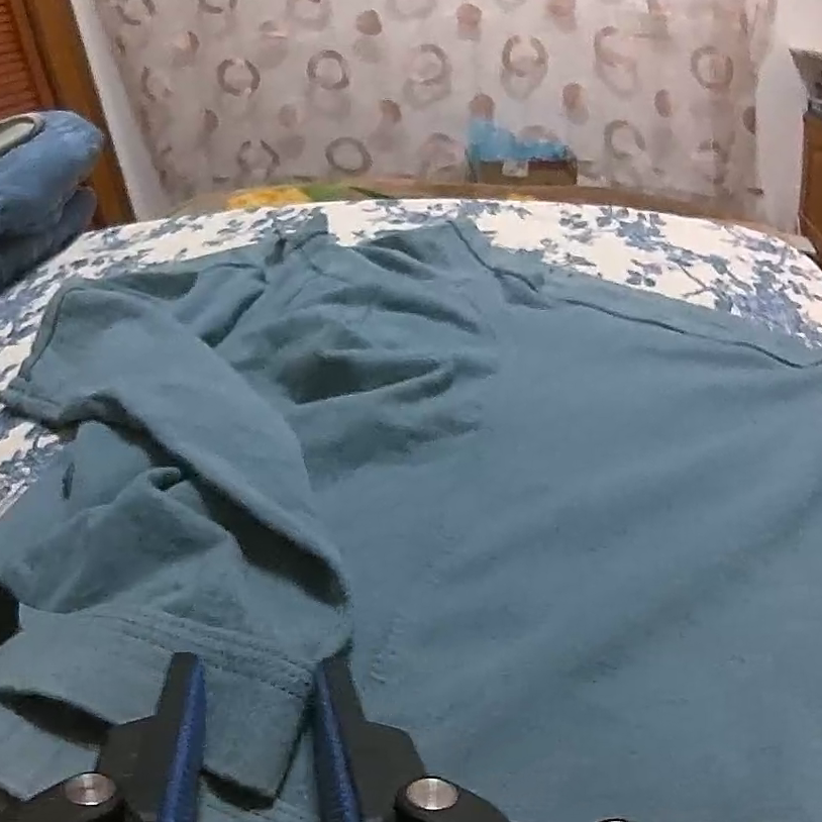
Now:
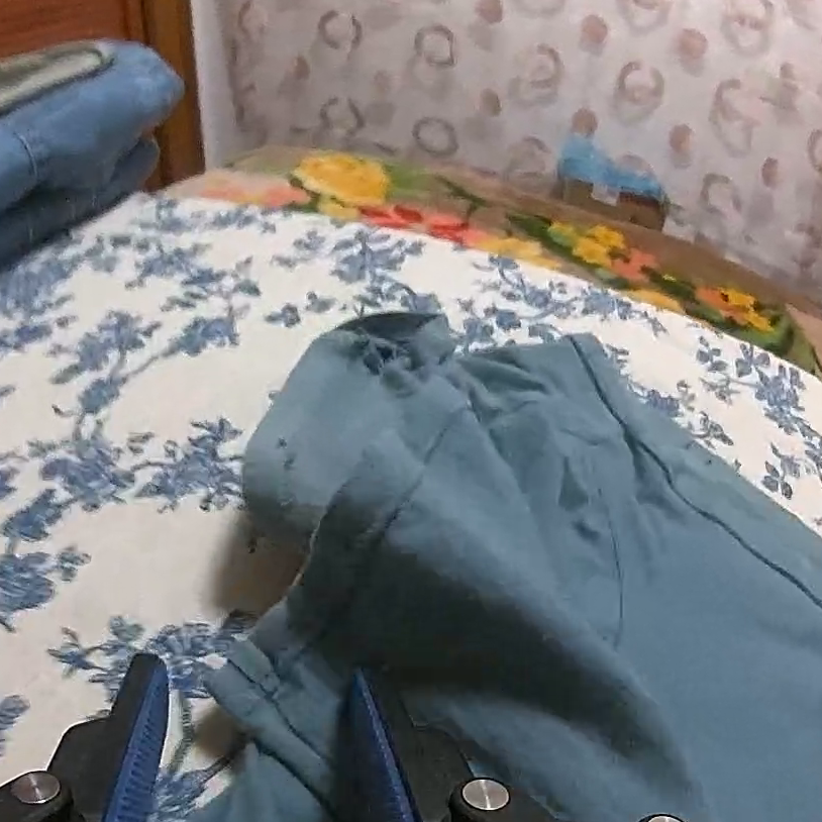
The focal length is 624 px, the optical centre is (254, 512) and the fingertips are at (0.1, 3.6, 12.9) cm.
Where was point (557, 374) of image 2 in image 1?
[437, 246]
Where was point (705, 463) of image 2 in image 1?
[569, 277]
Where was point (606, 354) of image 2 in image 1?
[479, 233]
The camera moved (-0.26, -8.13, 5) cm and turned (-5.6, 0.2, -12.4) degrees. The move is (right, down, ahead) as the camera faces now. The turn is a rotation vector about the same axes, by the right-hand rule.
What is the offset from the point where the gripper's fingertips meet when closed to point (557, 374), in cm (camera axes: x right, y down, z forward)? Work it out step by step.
Match in image 1: (437, 246)
Lens distortion: too large to triangulate
Estimated depth: about 21.8 cm
Right of the camera: about 11.8 cm
Down from the camera: about -5.4 cm
From the fingertips = (right, down, depth) - fingertips = (11.8, -5.4, 21.8) - (0.1, 3.6, 12.9) = (11.7, -9.0, 8.9) cm
Between the fingers? no
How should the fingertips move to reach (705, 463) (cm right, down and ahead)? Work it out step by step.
Match in image 1: (569, 277)
Lens distortion: too large to triangulate
Estimated depth: about 19.2 cm
Right of the camera: about 17.2 cm
Down from the camera: about -1.9 cm
From the fingertips = (right, down, depth) - fingertips = (17.2, -1.9, 19.2) - (0.1, 3.6, 12.9) = (17.1, -5.5, 6.3) cm
Between the fingers? no
